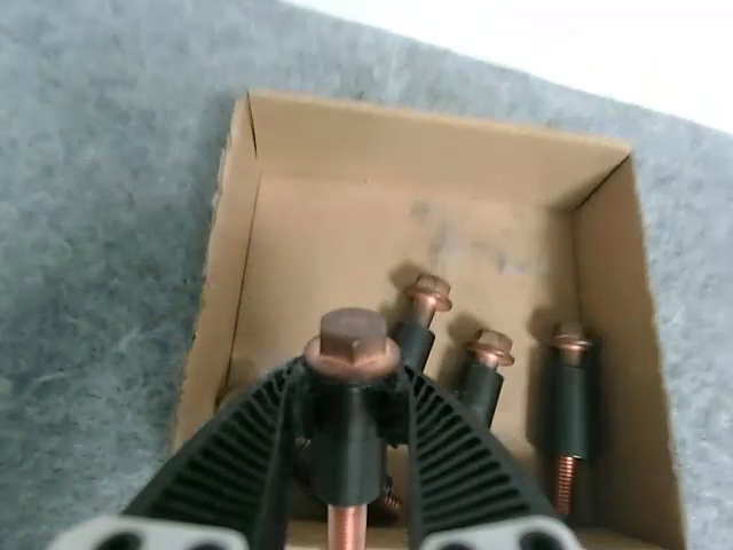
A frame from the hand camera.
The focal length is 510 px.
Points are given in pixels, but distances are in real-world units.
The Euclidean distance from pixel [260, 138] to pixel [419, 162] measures 3 inches.
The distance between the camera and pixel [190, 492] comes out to 3 inches.
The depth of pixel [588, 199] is 10 inches.
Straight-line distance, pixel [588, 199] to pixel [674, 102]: 4 inches.
